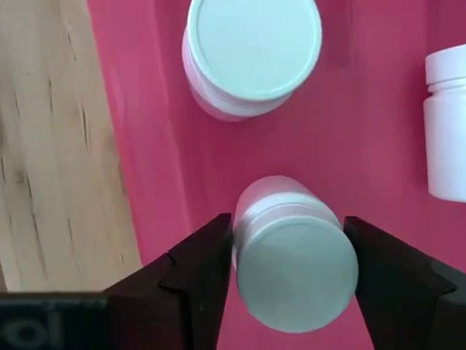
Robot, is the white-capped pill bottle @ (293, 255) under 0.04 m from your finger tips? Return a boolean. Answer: true
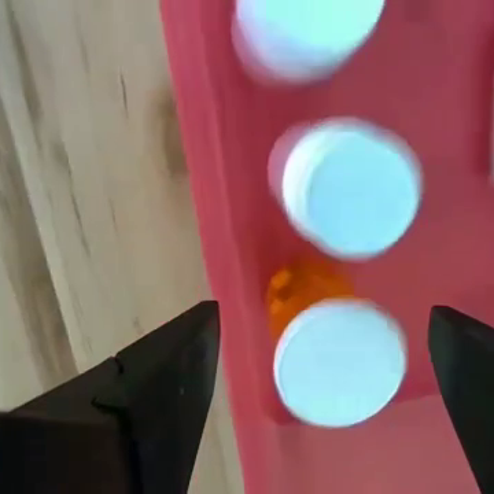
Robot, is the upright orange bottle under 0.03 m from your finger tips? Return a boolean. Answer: false
